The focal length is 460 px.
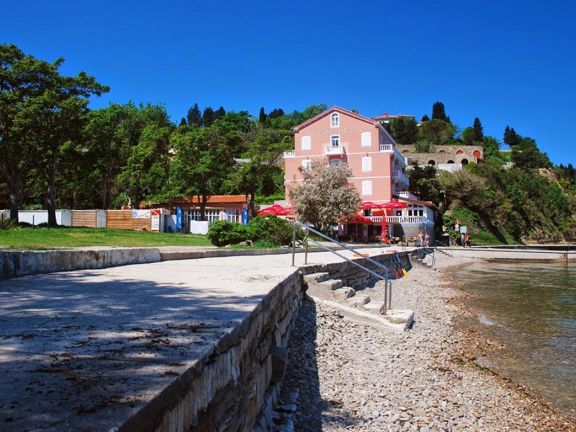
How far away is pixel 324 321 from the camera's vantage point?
8.12m

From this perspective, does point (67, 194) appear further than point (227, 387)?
Yes

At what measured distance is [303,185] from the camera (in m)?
37.2

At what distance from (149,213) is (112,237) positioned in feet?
45.9

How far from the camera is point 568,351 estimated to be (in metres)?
8.91

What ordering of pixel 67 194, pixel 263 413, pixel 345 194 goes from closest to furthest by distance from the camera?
pixel 263 413 → pixel 345 194 → pixel 67 194

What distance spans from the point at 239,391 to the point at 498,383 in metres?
5.16

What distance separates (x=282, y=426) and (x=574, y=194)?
86.7 m

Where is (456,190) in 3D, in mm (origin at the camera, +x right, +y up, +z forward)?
(18764, 2889, 51465)

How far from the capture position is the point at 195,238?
25481 millimetres

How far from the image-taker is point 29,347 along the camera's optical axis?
2647mm

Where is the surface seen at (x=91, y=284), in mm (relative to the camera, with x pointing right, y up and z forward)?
(-2536, -885, 5874)

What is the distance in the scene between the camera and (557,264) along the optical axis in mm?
35228

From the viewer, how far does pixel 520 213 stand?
186ft

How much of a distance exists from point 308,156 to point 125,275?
125 feet

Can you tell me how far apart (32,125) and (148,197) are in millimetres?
16413

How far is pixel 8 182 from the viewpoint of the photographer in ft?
92.1

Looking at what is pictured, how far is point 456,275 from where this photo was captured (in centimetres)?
2559

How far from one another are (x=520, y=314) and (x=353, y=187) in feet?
79.1

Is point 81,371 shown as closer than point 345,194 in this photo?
Yes

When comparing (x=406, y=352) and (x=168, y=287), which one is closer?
(x=168, y=287)

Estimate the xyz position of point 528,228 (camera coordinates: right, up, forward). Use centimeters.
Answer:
(2966, -152, 5723)

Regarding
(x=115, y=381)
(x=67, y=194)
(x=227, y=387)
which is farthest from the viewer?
(x=67, y=194)
